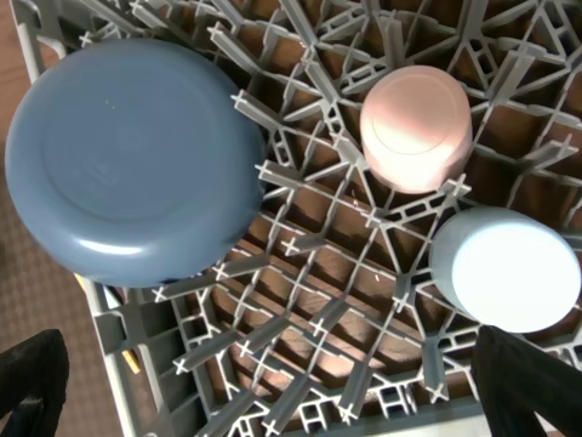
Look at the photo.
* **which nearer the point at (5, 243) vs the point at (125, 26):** The point at (125, 26)
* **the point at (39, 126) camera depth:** 25.9 centimetres
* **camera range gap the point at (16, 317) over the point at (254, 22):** 9.6 centimetres
